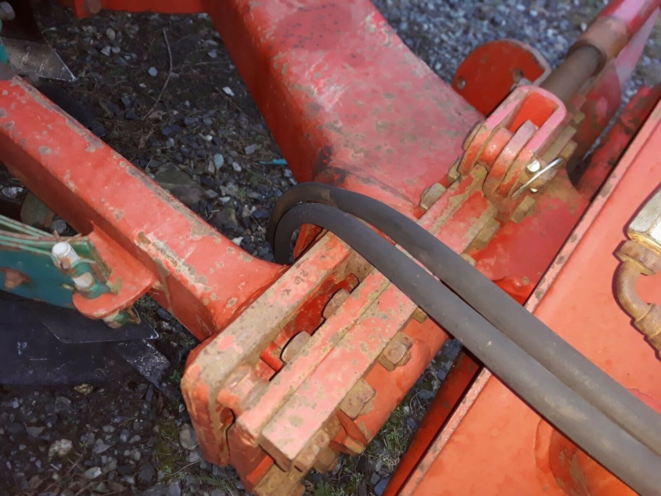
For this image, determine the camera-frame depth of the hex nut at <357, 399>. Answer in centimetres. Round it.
It's roughly 65 cm from the lens.
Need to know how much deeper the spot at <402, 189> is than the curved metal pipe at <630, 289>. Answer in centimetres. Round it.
Approximately 17 cm.
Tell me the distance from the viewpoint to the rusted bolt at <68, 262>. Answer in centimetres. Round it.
Depth: 70 cm.
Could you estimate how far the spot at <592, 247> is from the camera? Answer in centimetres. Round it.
The camera is 71 cm from the spot at <592, 247>.
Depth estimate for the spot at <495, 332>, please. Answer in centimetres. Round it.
It's 59 cm away.
